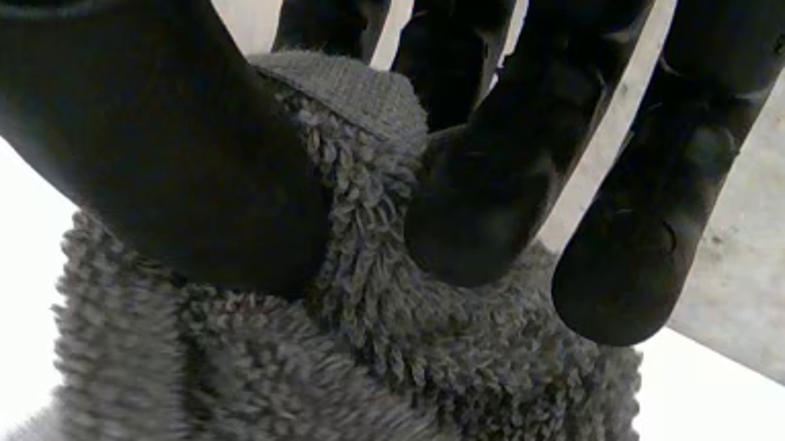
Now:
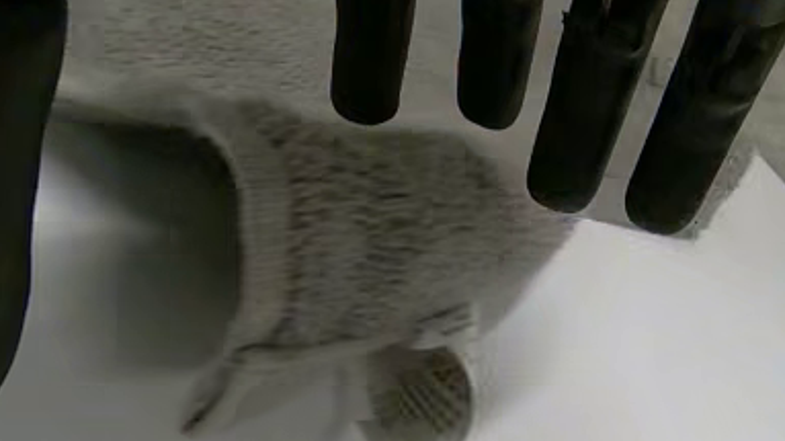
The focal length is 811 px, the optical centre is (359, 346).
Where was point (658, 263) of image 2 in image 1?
out of view
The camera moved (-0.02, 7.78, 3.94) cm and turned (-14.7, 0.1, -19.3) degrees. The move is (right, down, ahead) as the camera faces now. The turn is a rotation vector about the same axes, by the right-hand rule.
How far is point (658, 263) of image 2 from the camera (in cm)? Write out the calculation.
Same point in image 1: out of view, so can't triangulate
Depth by eye ≈ 42.1 cm
